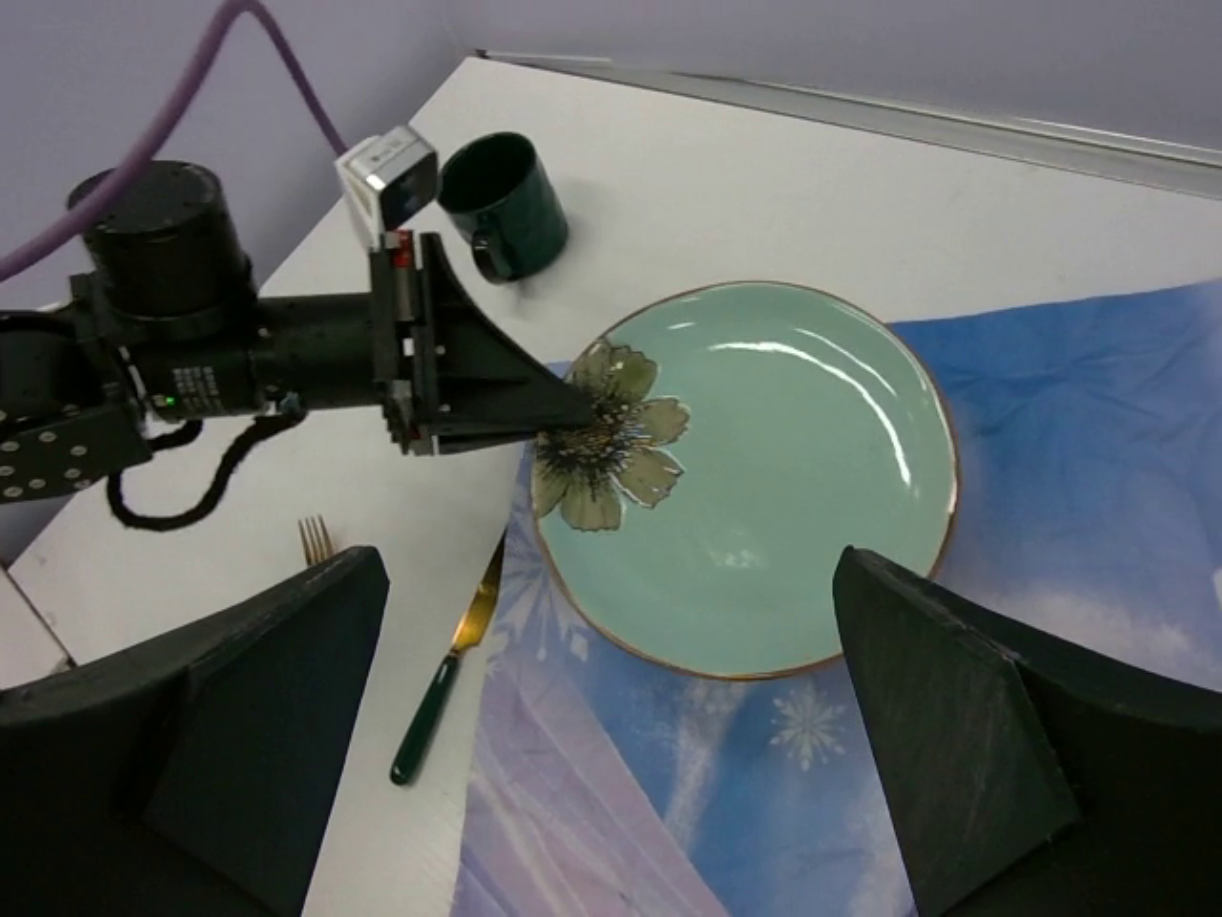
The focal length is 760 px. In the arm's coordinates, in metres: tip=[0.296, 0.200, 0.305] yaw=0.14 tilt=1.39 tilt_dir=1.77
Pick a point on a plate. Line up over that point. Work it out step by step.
Plate: pixel (770, 434)
Going straight down, the gripper lands at: (782, 770)
Gap right in the picture ≈ 0.023 m
Gap up in the picture ≈ 0.134 m
Picture right, in the arm's axes = (cos(yaw), sin(yaw)) = (cos(0.14), sin(0.14)) = (0.990, 0.140)
Picture up, in the arm's axes = (-sin(yaw), cos(yaw)) = (-0.140, 0.990)
Move = gap right · picture right + gap up · picture up = 0.023 · (0.990, 0.140) + 0.134 · (-0.140, 0.990) = (0.004, 0.136) m
New position = tip + move = (0.296, 0.200) + (0.004, 0.136) = (0.300, 0.336) m
Length of the move = √(0.004² + 0.136²) = 0.136 m
Already lined up (within 0.02 m)? 0.136 ≥ 0.02, so no
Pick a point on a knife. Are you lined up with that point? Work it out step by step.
Knife: pixel (409, 755)
Going straight down, the gripper lands at: (782, 770)
Gap right in the picture ≈ -0.224 m
Gap up in the picture ≈ 0.017 m
Picture right, in the arm's axes = (cos(yaw), sin(yaw)) = (cos(0.14), sin(0.14)) = (0.990, 0.140)
Picture up, in the arm's axes = (-sin(yaw), cos(yaw)) = (-0.140, 0.990)
Move = gap right · picture right + gap up · picture up = -0.224 · (0.990, 0.140) + 0.017 · (-0.140, 0.990) = (-0.224, -0.015) m
New position = tip + move = (0.296, 0.200) + (-0.224, -0.015) = (0.072, 0.185) m
Length of the move = √((-0.224)² + (-0.015)²) = 0.225 m
Lined up (within 0.02 m)? 0.225 ≥ 0.02, so no
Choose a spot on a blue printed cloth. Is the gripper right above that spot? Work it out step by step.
Blue printed cloth: pixel (638, 788)
Going straight down, the gripper lands at: (782, 770)
Gap right in the picture ≈ -0.079 m
Gap up in the picture ≈ -0.005 m
Picture right, in the arm's axes = (cos(yaw), sin(yaw)) = (cos(0.14), sin(0.14)) = (0.990, 0.140)
Picture up, in the arm's axes = (-sin(yaw), cos(yaw)) = (-0.140, 0.990)
Move = gap right · picture right + gap up · picture up = -0.079 · (0.990, 0.140) + (-0.005) · (-0.140, 0.990) = (-0.078, -0.016) m
New position = tip + move = (0.296, 0.200) + (-0.078, -0.016) = (0.218, 0.184) m
Length of the move = √((-0.078)² + (-0.016)²) = 0.080 m
Lined up (within 0.02 m)? 0.080 ≥ 0.02, so no
